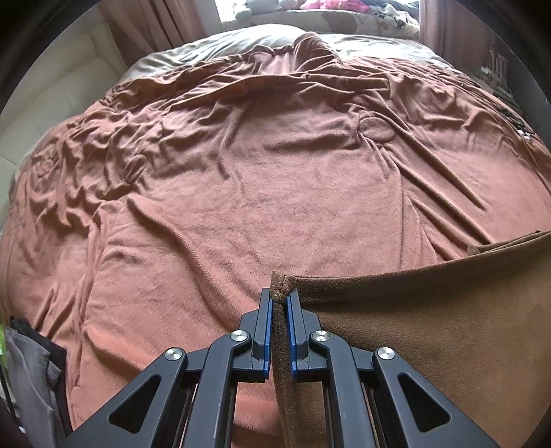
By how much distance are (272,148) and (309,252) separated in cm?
15.5

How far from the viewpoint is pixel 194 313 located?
0.164m

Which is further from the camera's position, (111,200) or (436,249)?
(111,200)

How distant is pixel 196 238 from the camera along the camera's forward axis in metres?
0.203

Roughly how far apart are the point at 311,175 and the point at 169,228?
0.166 m

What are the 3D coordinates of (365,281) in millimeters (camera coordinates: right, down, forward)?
(53, 26, 117)

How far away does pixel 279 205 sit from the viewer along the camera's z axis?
8.31 inches

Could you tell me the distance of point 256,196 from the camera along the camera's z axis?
0.222 m

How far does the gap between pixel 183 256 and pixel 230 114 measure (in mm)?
233

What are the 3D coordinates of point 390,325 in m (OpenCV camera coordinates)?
(0.074, 0.056, 0.114)

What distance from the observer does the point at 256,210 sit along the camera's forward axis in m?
0.212

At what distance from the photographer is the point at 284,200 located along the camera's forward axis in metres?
0.214

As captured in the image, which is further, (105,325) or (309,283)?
(105,325)

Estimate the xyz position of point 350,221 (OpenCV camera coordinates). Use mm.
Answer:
(69, -16, 190)

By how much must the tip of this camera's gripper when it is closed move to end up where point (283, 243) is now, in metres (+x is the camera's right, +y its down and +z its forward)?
(0.007, -0.030, 0.057)

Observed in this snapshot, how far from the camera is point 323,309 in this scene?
126 millimetres

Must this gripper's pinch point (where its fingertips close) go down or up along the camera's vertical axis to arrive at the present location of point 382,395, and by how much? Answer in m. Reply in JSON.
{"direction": "down", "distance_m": 0.018}

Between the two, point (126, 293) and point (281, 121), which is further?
point (281, 121)

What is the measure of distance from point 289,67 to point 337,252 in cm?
45.3

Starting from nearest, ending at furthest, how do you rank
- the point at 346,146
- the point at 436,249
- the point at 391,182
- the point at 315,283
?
the point at 315,283, the point at 436,249, the point at 391,182, the point at 346,146

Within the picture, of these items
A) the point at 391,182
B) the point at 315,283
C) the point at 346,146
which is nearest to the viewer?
the point at 315,283

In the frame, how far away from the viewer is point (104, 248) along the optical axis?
0.222 meters

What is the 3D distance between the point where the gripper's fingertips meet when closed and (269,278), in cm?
4.2

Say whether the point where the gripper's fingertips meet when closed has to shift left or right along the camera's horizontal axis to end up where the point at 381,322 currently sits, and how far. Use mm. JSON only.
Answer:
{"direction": "right", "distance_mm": 67}

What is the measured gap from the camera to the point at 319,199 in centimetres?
20.9

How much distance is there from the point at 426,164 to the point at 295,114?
7.87 inches

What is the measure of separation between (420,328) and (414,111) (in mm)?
332
